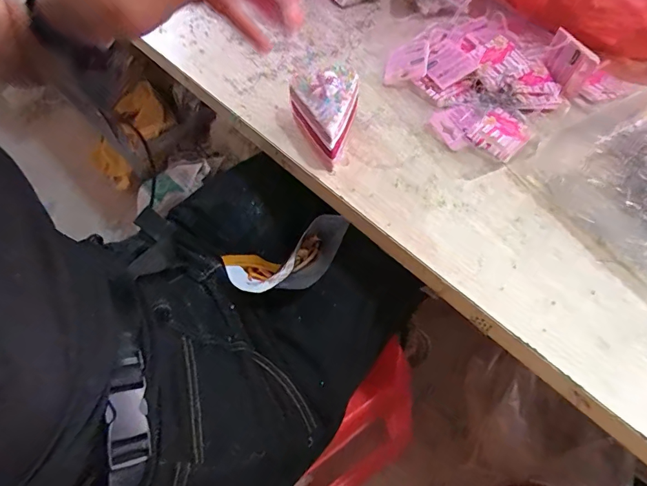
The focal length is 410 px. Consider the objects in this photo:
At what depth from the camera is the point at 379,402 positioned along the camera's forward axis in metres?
0.519

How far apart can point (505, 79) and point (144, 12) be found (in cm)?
34.1

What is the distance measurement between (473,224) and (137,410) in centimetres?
29.8

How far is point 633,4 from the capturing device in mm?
411

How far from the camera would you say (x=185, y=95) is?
1437 mm

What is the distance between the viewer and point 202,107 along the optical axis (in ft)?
4.619

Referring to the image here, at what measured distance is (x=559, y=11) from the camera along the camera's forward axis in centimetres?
46.9

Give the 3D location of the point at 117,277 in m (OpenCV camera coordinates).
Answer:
(-0.168, 0.028, 0.338)

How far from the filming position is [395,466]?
87.5 centimetres

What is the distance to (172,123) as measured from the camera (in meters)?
1.410

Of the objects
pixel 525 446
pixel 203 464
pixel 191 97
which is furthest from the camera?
pixel 191 97

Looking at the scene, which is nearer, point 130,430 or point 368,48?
point 130,430

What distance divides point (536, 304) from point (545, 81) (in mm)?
247

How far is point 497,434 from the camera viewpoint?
835 millimetres

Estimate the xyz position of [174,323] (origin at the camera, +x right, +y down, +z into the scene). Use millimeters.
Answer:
(-131, 70, 363)

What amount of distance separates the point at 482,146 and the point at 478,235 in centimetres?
9.6

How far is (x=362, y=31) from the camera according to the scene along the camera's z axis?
0.512 metres

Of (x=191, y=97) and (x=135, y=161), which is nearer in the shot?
(x=135, y=161)

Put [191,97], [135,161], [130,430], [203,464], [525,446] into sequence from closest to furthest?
[130,430]
[203,464]
[525,446]
[135,161]
[191,97]

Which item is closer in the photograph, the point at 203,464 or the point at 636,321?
the point at 636,321

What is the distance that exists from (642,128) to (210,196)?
1.460ft

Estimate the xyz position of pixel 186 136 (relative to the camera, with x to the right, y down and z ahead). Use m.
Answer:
(-0.461, -0.358, 1.399)

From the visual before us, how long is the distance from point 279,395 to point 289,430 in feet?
0.107
